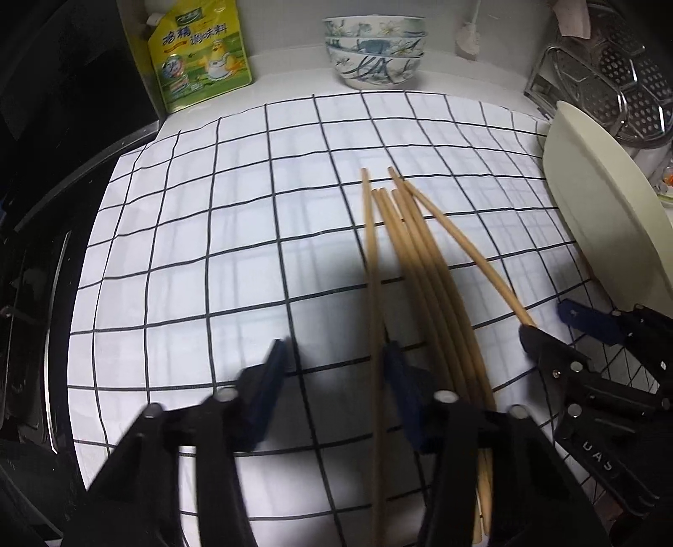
Q1. How far into the scene is pixel (550, 202), counting from the camera (cm)? A rough figure will do.
A1. 18 cm

Q2. Is pixel (200, 132) further away from the camera than pixel (361, 237)?
A2. Yes

Q3. Along the viewing direction, how far away is pixel (364, 134) (cm)? A rough figure will do.
A3. 20 cm

Q4. Work out how far pixel (339, 120) is from the camera's viewpoint. Measure in cm. A rough figure will do.
A4. 20 cm

Q5. Taking 30 cm as the threshold, is pixel (339, 329) beyond it from the camera?
A5. No

Q6. How much distance separates the camera from pixel (329, 462) (cm)? A rough figure will do.
A6. 10 cm

